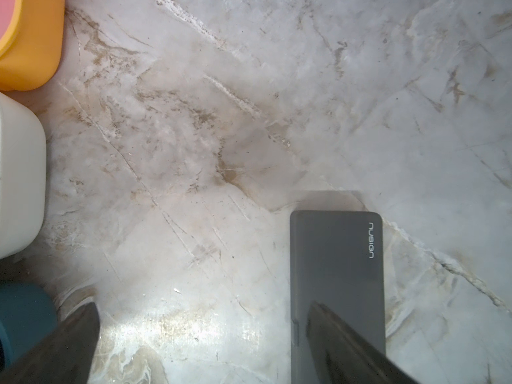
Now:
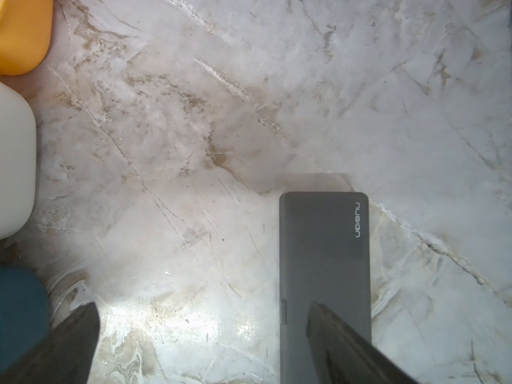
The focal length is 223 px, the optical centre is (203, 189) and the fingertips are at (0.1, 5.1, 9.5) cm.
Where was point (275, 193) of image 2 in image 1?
[285, 211]
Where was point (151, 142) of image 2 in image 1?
[161, 157]
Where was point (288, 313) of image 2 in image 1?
[300, 334]
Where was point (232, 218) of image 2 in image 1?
[242, 235]
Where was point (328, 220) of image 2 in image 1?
[341, 240]
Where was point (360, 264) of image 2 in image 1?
[374, 285]
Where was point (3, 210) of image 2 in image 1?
[15, 226]
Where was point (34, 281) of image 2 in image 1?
[42, 297]
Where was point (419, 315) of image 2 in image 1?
[434, 337]
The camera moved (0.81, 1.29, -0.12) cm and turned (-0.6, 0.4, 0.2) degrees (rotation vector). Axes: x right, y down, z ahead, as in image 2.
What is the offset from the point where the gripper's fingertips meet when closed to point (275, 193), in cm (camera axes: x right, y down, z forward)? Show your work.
In image 1: (285, 211)
Lens distortion: small, but non-square pixels can throw off triangulation
Estimated depth ≈ 21.7 cm
Right of the camera = (x − centre x) × depth ÷ focal length = (275 − 203) × 21.7 ÷ 223 = 7.0 cm
Down from the camera = (y − centre y) × depth ÷ focal length = (193 − 189) × 21.7 ÷ 223 = 0.4 cm
Offset = (right, down, depth) − fingertips = (7.0, 0.4, 21.7) − (0.1, 5.1, 9.5) = (6.9, -4.7, 12.2) cm
Is that point where the fingertips would close? no
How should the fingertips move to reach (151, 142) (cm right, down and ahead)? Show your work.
In image 1: (161, 157)
Lens distortion: small
With the camera's turn undone = (161, 157) rotated by (0.6, -0.4, -0.2) degrees = (159, 155)
Parallax in y = 155 − 142 = 13 px
Pixels from centre = 155 − 189 = -34 px
Depth = (focal length × move down − pixels from centre × move ahead) ÷ parallax = (223 × 1.29 − (-34) × (-0.12)) ÷ 13 = (287.67 − 4.08) ÷ 13 = 283.59 ÷ 13 = 21.8 cm
Right of the camera ≈ -5.0 cm
Down from the camera ≈ -4.3 cm
Offset = (right, down, depth) − fingertips = (-5.0, -4.3, 21.8) − (0.1, 5.1, 9.5) = (-5.1, -9.4, 12.3) cm
Is that point where the fingertips would close? no
